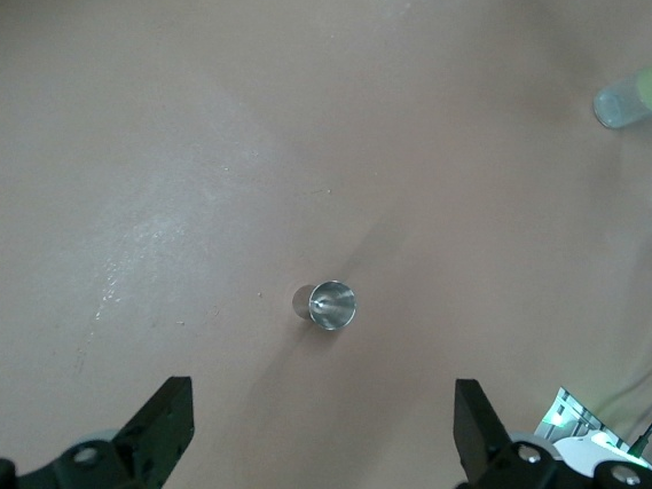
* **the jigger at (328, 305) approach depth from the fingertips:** 284 mm
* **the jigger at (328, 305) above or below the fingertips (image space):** above
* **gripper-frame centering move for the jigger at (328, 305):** left 16 mm and down 50 mm
